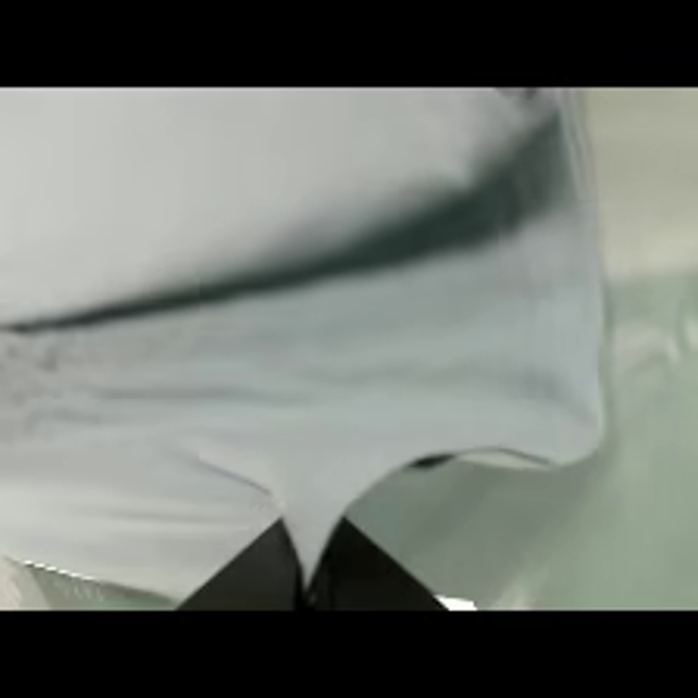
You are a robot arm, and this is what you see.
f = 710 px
Q1. I'd like the distance from the camera to the surface at column 599, row 493. Use centimeters.
A1. 24 cm

Q2. Estimate depth: the surface at column 693, row 241. Use centimeters.
A2. 19 cm

Q3. please estimate depth for the surface at column 578, row 553
Use centimeters.
A3. 25 cm

Q4. Looking from the camera, how much further away is the surface at column 627, row 487 than the surface at column 391, row 571 (centimeters)?
A4. 8 cm

Q5. What's the distance to the surface at column 602, row 459 from the camera position (centimeters)?
A5. 24 cm

Q6. How far is the surface at column 391, row 571 away from the surface at column 627, row 487 (centimeters)?
A6. 12 cm

Q7. Is the surface at column 631, row 154 less than 30 cm away from where the picture was taken?
A7. yep

